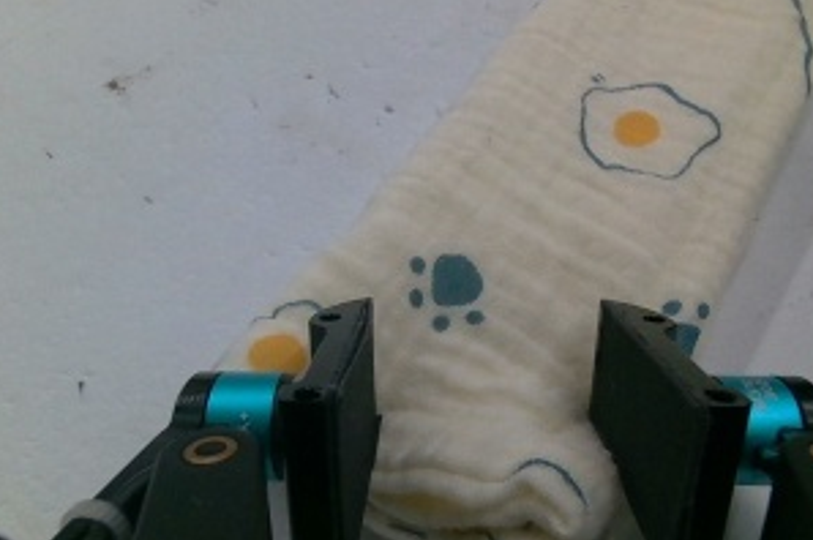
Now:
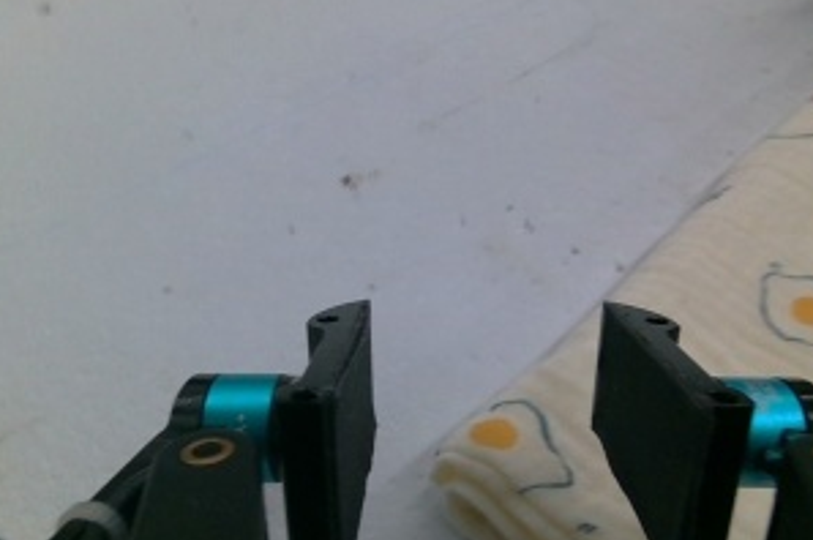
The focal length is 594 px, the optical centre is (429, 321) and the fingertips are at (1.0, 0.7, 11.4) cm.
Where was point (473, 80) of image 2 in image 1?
out of view
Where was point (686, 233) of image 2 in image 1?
[499, 54]
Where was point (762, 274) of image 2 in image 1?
[583, 91]
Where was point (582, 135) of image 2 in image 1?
out of view
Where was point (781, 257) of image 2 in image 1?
[605, 67]
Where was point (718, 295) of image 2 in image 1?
[530, 125]
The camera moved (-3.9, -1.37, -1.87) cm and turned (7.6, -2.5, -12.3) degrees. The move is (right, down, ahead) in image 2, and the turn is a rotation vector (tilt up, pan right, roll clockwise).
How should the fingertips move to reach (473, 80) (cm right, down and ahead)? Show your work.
In image 1: out of view, so can't triangulate
Depth by eye: about 23.0 cm
Right of the camera = (x - centre x) * depth / focal length = (473 - 429) * 23.0 / 594 = 1.7 cm
Down from the camera = (y - centre y) * depth / focal length = (80 - 321) * 23.0 / 594 = -9.3 cm
Offset = (right, down, depth) - fingertips = (1.7, -9.3, 23.0) - (1.0, 0.7, 11.4) = (0.7, -10.0, 11.6) cm
Would closing now pinch that exact spot? no
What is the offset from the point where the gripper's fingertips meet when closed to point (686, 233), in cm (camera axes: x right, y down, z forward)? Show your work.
In image 1: (499, 54)
Lens distortion: small
Corrected for the turn = (499, 54) rotated by (-7.6, 2.5, 12.3) degrees = (566, 164)
Shift in x = 566 - 686 = -120 px
Pixels from centre = 566 - 429 = 137 px
Depth = (focal length * move right - pixels from centre * move ahead) / shift = (594 * (-3.9) - 137 * (-1.87)) / (-120) = (-2316.6 - (-256.19)) / (-120) = -2060.41 / (-120) = 17.2 cm
Right of the camera = (x - centre x) * depth / focal length = (686 - 429) * 17.2 / 594 = 7.4 cm
Down from the camera = (y - centre y) * depth / focal length = (233 - 321) * 17.2 / 594 = -2.5 cm
Offset = (right, down, depth) - fingertips = (7.4, -2.5, 17.2) - (1.0, 0.7, 11.4) = (6.4, -3.2, 5.8) cm
Would closing now pinch that exact spot? no
